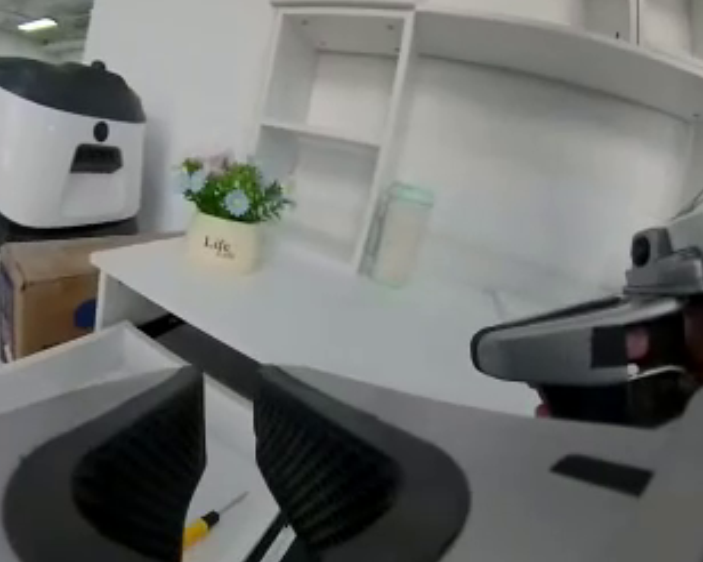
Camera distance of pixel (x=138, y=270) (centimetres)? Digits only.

40.0

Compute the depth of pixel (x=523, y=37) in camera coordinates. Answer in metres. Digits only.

0.536

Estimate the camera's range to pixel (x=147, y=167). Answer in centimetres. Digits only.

100.9

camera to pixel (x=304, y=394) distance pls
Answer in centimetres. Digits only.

9.8

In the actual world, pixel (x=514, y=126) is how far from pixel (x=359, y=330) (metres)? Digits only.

0.597

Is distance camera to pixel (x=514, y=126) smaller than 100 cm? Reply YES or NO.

YES

